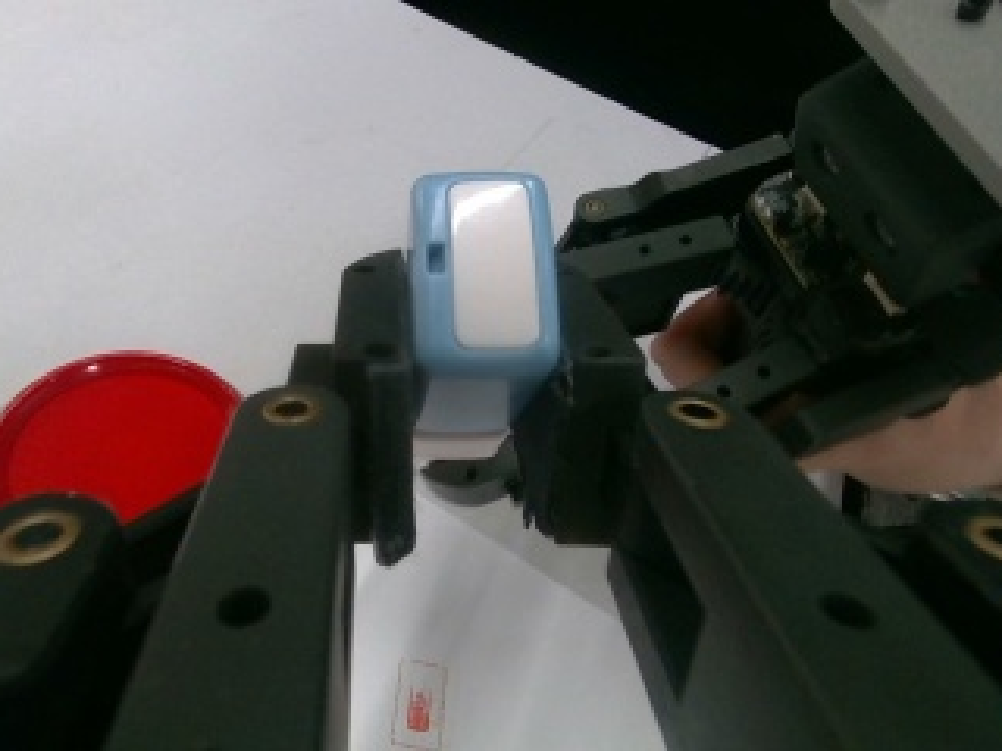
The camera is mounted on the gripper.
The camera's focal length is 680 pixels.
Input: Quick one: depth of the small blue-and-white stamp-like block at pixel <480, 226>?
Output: 0.092 metres.
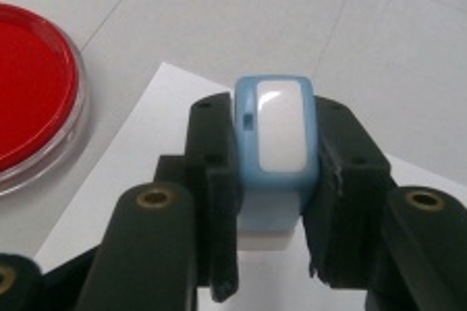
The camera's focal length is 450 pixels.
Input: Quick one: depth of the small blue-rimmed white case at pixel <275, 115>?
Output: 0.097 metres.
